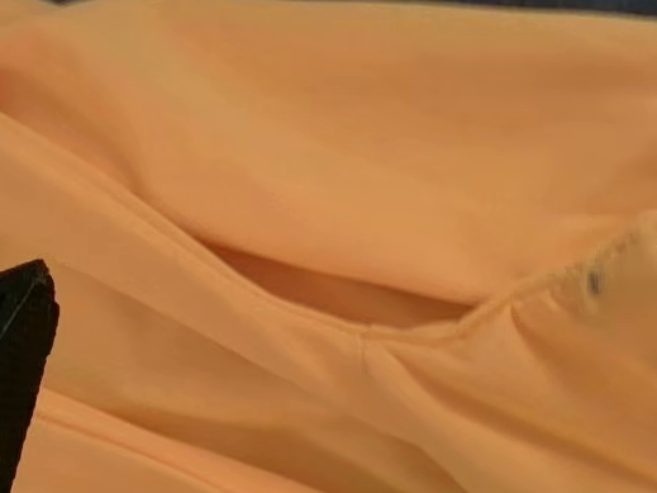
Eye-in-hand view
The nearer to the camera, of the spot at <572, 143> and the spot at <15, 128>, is the spot at <572, 143>.
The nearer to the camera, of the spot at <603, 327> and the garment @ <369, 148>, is the spot at <603, 327>.
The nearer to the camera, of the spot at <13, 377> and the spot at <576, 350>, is the spot at <13, 377>.
